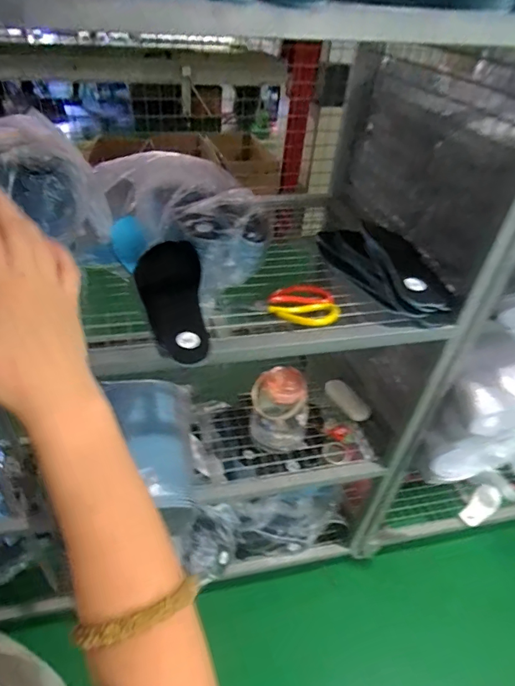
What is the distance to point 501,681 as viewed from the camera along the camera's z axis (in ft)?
3.887

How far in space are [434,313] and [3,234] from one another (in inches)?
23.88

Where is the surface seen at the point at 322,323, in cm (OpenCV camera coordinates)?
(9.7, -2.8, 68.1)

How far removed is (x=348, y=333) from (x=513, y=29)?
0.374 meters

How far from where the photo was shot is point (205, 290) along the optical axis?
2.263 feet

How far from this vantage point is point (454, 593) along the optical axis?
50.63 inches

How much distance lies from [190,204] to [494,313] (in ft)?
1.700

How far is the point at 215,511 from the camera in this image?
1040 millimetres

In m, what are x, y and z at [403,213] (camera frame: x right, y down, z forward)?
(0.294, -0.260, 0.937)

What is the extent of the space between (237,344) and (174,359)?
0.093m

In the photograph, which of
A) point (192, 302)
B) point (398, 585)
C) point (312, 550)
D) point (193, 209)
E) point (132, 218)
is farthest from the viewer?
point (398, 585)

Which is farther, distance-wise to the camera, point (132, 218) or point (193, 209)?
point (132, 218)

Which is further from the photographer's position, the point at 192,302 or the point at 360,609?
the point at 360,609

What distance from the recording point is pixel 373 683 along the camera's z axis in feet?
3.794

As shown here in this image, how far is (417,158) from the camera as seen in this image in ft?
2.883

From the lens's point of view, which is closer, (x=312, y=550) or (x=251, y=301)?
(x=251, y=301)

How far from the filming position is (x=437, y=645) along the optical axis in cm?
119.8

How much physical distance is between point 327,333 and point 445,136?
39.2 centimetres

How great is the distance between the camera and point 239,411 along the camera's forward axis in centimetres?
101.5

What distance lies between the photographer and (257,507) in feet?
3.626

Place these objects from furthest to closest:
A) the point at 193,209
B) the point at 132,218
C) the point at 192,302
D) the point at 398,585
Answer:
1. the point at 398,585
2. the point at 132,218
3. the point at 193,209
4. the point at 192,302

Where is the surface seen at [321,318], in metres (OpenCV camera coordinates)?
(0.096, -0.036, 0.686)

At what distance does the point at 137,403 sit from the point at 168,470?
151mm
